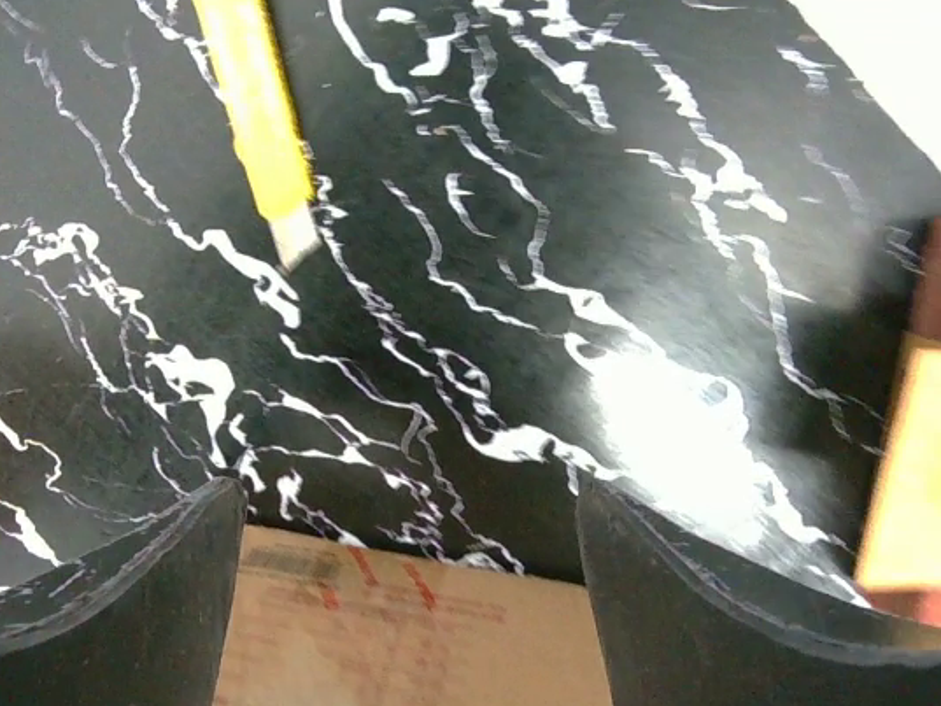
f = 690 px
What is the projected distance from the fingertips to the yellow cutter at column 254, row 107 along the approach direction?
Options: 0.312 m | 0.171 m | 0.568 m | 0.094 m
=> 0.171 m
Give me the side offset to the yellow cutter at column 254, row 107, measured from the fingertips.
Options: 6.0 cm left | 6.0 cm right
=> 6.0 cm left
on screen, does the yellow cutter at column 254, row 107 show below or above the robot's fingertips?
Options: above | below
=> above
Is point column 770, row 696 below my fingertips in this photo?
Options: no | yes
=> yes
